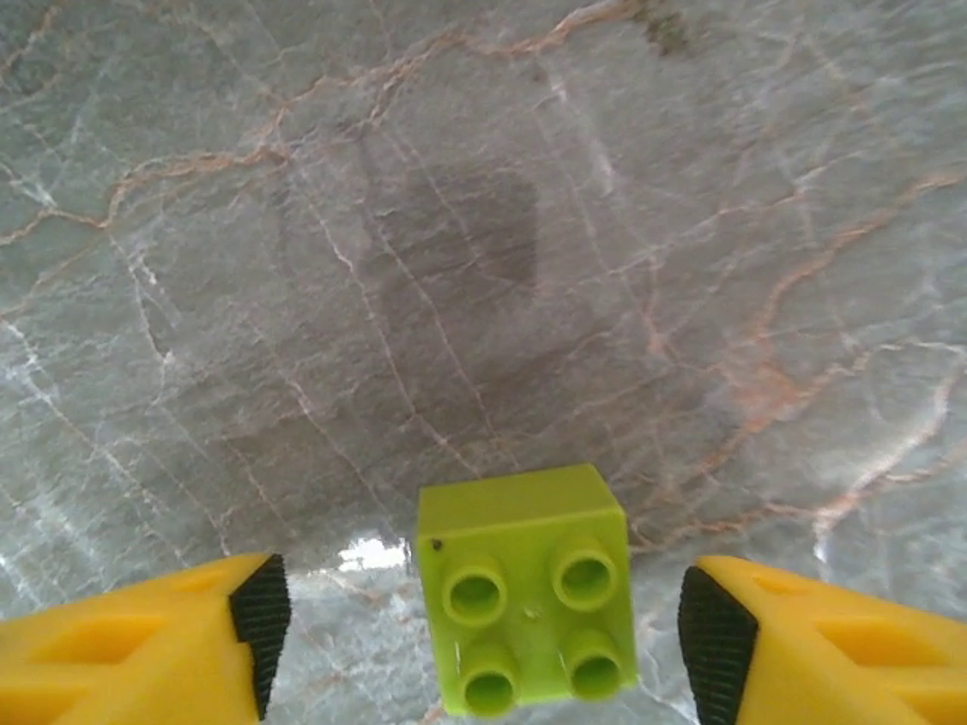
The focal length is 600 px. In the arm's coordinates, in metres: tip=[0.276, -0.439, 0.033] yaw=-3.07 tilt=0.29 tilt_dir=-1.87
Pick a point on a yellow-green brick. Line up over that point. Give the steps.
Yellow-green brick: at (522, 597)
Spot straight below the gripper: (483, 583)
Offset right in the picture ≈ 0.005 m
Offset up in the picture ≈ 0.001 m
Picture right, in the arm's axes = (cos(yaw), sin(yaw)) = (cos(-3.07), sin(-3.07)) = (-0.997, -0.072)
Picture up, in the arm's axes = (-sin(yaw), cos(yaw)) = (0.072, -0.997)
Move = offset right × picture right + offset up × picture up = 0.005 × (-0.997, -0.072) + 0.001 × (0.072, -0.997) = (-0.005, -0.001) m
Target = tip + move = (0.276, -0.439) + (-0.005, -0.001) = (0.271, -0.440) m
Length of the move = √((-0.005)² + (-0.001)²) = 0.005 m
Already lined up (within 0.02 m)? 0.005 < 0.02, so yes
